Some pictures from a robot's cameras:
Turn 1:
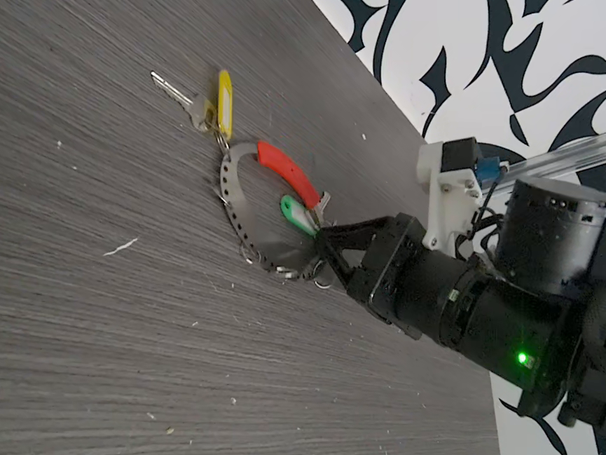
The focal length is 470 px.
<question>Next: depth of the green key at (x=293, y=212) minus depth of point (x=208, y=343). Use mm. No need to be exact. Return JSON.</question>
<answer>{"estimate_mm": 110}</answer>
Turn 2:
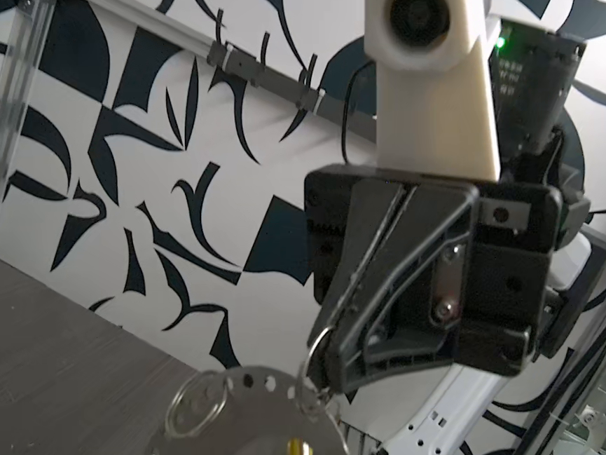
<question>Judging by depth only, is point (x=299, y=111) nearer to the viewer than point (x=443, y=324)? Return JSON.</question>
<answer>{"estimate": false}</answer>
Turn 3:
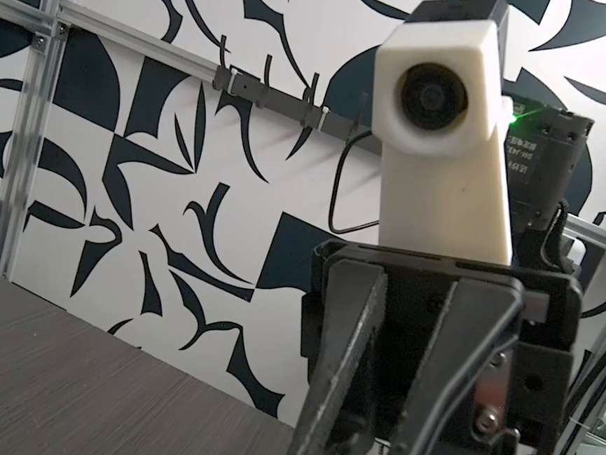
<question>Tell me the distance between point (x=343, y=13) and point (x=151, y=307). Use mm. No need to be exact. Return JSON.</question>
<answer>{"estimate_mm": 569}</answer>
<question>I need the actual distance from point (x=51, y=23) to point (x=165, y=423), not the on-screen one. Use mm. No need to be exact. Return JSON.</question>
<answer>{"estimate_mm": 638}</answer>
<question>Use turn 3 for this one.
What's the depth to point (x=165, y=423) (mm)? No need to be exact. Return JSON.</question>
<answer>{"estimate_mm": 643}</answer>
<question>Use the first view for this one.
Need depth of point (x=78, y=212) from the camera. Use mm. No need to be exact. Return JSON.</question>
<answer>{"estimate_mm": 244}</answer>
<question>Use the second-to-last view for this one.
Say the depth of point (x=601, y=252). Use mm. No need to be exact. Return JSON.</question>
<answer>{"estimate_mm": 538}</answer>
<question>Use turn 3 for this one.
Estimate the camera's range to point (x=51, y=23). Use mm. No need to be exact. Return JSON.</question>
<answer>{"estimate_mm": 825}</answer>
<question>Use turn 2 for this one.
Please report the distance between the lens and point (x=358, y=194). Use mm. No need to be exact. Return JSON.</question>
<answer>{"estimate_mm": 176}</answer>
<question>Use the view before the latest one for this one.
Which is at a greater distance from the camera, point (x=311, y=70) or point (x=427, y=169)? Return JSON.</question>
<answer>{"estimate": "point (x=311, y=70)"}</answer>
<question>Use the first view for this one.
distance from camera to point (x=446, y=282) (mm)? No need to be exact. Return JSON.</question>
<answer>{"estimate_mm": 314}</answer>
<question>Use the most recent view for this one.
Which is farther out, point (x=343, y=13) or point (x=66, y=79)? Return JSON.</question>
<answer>{"estimate": "point (x=66, y=79)"}</answer>
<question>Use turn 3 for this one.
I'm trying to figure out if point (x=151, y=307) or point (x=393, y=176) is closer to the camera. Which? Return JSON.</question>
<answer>{"estimate": "point (x=393, y=176)"}</answer>
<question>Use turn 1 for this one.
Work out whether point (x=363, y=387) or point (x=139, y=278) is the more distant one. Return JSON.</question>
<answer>{"estimate": "point (x=363, y=387)"}</answer>
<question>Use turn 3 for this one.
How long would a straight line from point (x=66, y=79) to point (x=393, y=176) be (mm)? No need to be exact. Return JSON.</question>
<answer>{"estimate_mm": 854}</answer>
